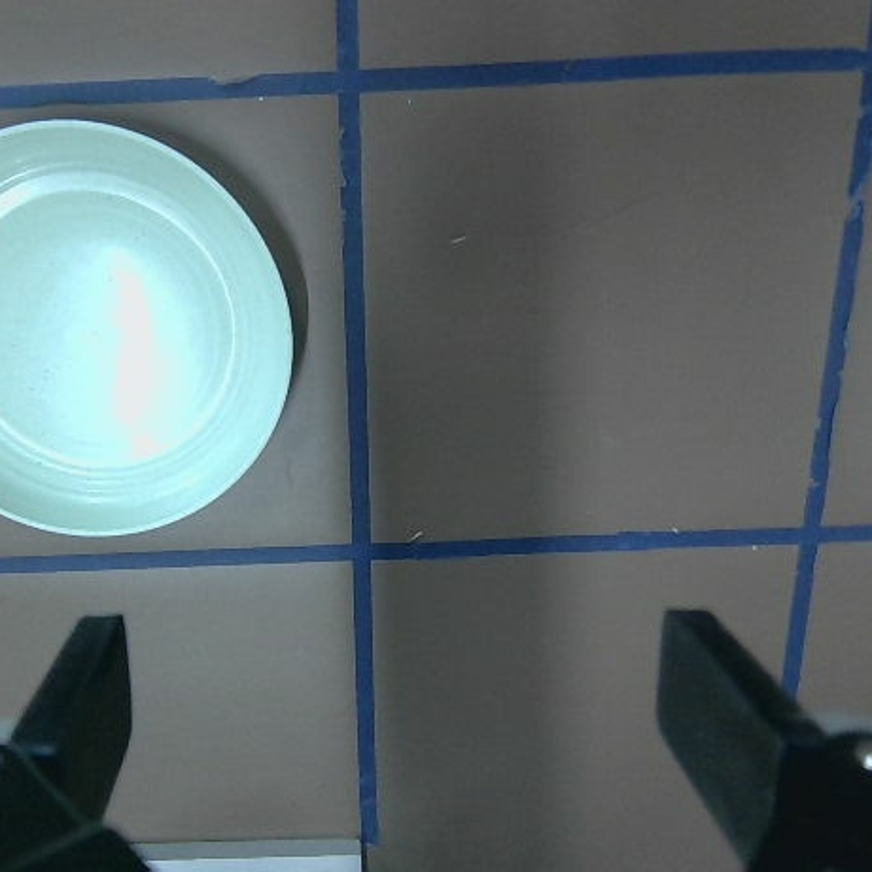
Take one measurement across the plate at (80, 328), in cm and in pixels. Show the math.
True size ≈ 20.0 cm
Edges: (81, 122), (81, 534)
Size in pixels = 534 - 122 = 412 px
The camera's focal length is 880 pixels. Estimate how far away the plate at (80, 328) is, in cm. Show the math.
Depth = focal length × true size / size in pixels = 880 × 20.0 / 412 = 42.7 cm
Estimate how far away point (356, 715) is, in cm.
50.8
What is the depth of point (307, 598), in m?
0.485
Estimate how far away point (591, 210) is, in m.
0.420
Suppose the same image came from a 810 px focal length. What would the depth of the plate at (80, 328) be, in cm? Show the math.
Depth = focal length × true size / size in pixels = 810 × 20.0 / 412 = 39.3 cm
